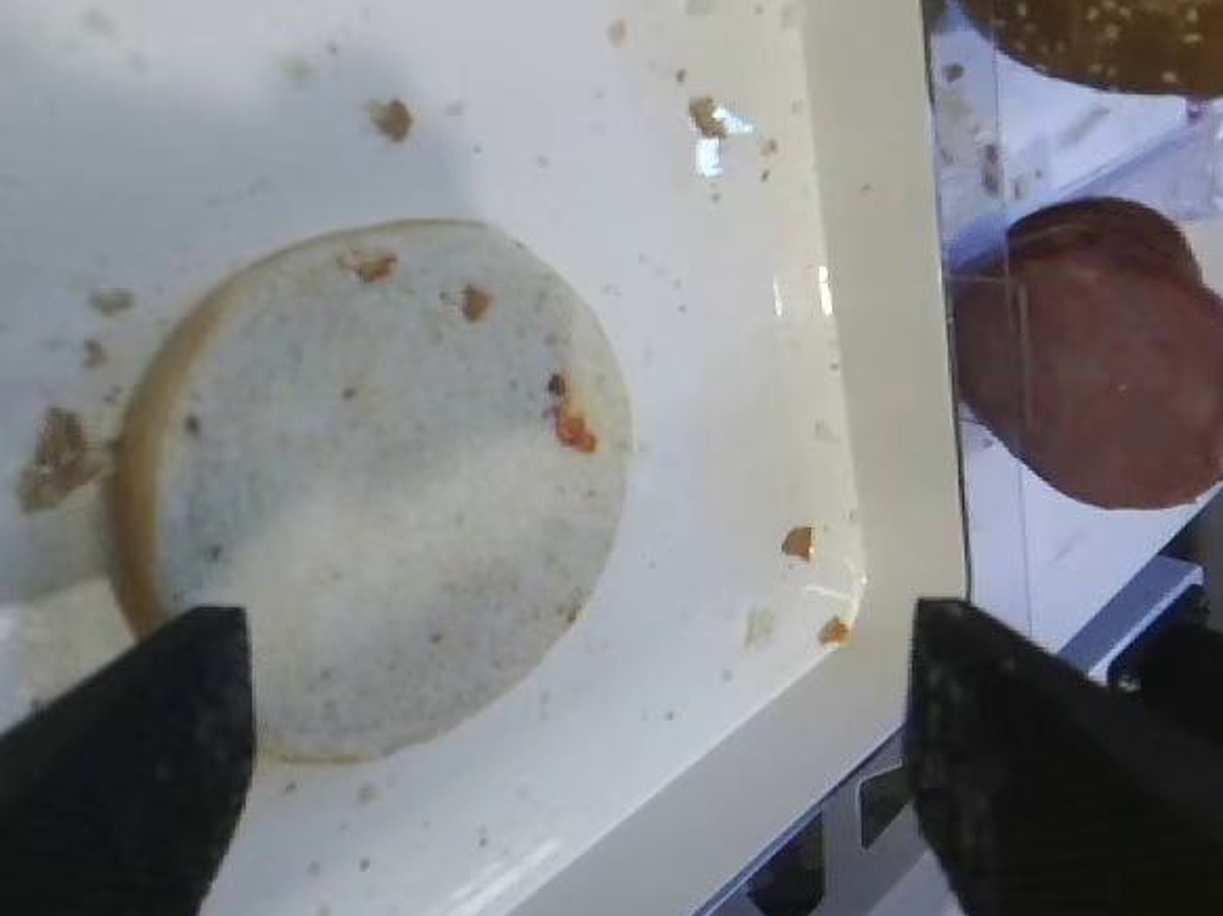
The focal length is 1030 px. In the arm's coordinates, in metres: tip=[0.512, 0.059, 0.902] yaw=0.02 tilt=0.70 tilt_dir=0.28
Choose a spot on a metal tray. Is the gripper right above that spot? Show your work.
Metal tray: at (740, 402)
Going straight down, the gripper lands at: (323, 542)
Error right in the picture ≈ 0.100 m
Error up in the picture ≈ 0.012 m
Picture right, in the arm's axes = (cos(yaw), sin(yaw)) = (cos(0.02), sin(0.02)) = (1.000, 0.020)
Picture up, in the arm's axes = (-sin(yaw), cos(yaw)) = (-0.020, 1.000)
Move = error right × picture right + error up × picture up = 0.100 × (1.000, 0.020) + 0.012 × (-0.020, 1.000) = (0.100, 0.014) m
Goal = tip + move = (0.512, 0.059) + (0.100, 0.014) = (0.612, 0.073) m
Length of the move = √(0.100² + 0.014²) = 0.101 m
Lined up (within 0.02 m)? 0.101 ≥ 0.02, so no
